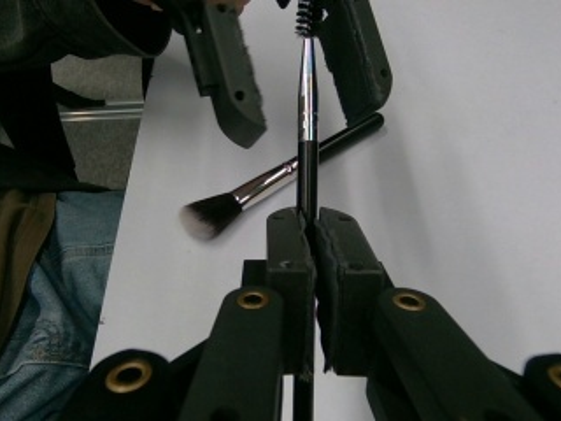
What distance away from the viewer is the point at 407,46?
32.3cm

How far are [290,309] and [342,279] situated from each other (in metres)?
0.01

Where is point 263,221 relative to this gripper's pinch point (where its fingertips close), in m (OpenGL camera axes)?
(-0.016, 0.000, -0.117)

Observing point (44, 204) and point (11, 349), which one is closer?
point (11, 349)

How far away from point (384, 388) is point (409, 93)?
265 millimetres

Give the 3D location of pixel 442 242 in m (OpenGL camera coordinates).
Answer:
(0.091, -0.018, -0.217)

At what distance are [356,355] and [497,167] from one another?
22.0 centimetres

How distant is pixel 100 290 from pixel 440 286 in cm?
25.5

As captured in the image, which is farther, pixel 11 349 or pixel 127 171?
pixel 127 171

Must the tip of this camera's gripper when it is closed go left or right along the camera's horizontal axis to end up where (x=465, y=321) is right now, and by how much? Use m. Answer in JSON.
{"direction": "right", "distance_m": 0.086}

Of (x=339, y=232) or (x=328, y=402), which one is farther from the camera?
(x=328, y=402)

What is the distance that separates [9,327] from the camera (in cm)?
26.0

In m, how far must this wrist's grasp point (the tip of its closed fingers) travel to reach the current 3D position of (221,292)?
0.11

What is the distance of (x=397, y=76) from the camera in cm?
30.1

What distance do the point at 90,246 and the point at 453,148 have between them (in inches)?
11.56

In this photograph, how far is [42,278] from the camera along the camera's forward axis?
28.3 cm

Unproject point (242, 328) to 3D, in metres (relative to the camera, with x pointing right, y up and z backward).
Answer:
(-0.006, -0.019, -0.061)

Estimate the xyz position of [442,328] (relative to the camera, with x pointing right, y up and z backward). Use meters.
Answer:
(0.026, -0.019, -0.061)

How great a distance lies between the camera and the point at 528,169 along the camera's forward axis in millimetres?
245

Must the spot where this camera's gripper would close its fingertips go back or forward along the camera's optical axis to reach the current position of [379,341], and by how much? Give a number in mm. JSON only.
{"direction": "back", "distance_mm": 46}

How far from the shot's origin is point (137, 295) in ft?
0.67

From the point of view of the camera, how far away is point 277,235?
87 millimetres

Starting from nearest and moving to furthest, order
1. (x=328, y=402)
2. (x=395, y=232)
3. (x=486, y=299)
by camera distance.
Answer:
1. (x=328, y=402)
2. (x=486, y=299)
3. (x=395, y=232)

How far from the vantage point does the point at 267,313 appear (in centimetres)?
6.5

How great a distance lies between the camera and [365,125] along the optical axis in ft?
0.85

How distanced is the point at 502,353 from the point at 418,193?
9.7 cm

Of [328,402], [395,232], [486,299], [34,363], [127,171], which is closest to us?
[328,402]
